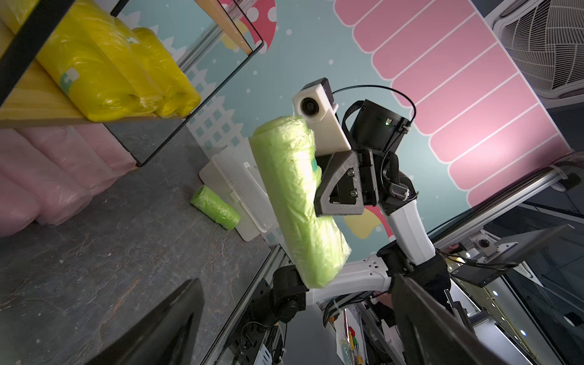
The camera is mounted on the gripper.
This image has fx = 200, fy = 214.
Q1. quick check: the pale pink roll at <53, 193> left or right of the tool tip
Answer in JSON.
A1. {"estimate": "left"}

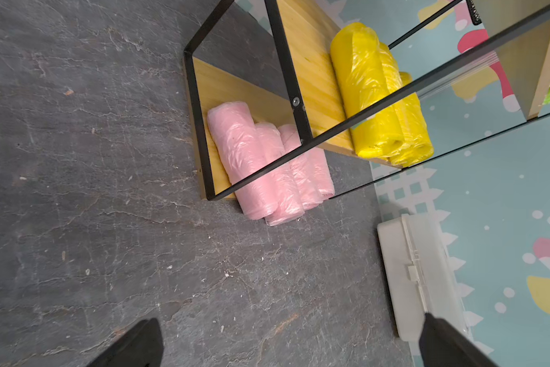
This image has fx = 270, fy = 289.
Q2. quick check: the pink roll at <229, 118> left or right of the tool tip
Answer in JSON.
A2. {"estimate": "left"}

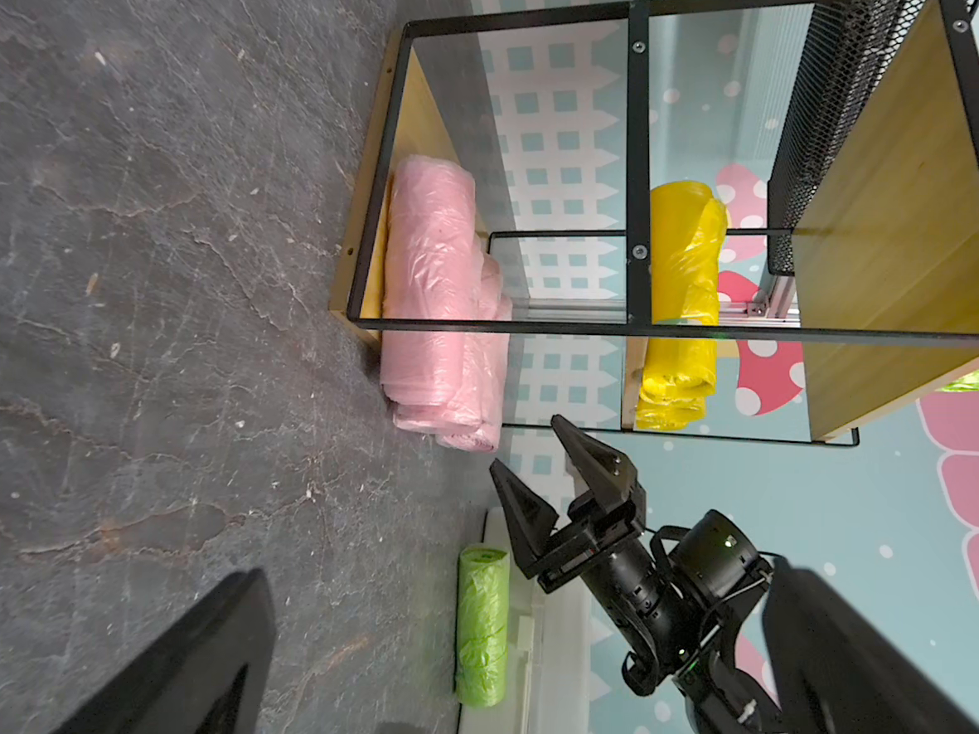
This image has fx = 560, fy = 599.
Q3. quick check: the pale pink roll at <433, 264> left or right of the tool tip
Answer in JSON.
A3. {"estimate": "left"}

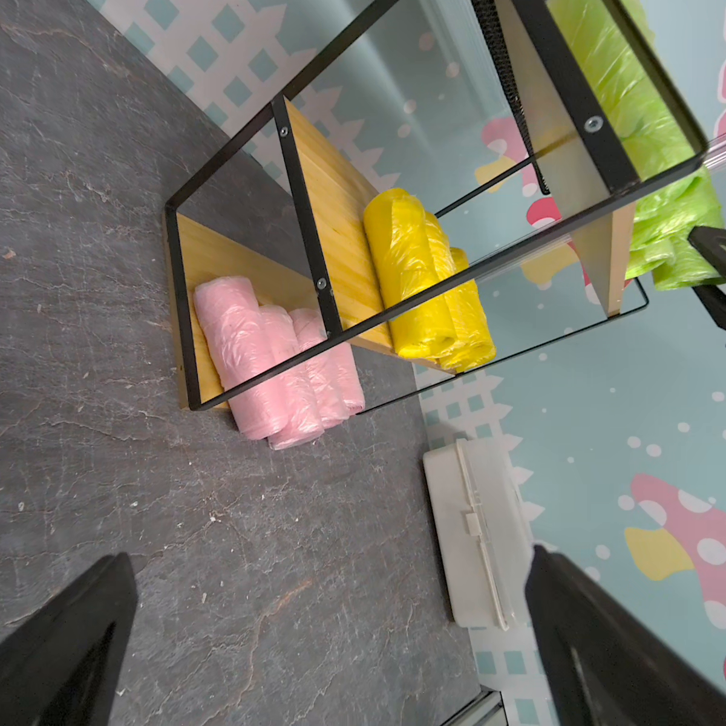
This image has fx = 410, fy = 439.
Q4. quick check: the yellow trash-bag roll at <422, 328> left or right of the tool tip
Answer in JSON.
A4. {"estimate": "right"}

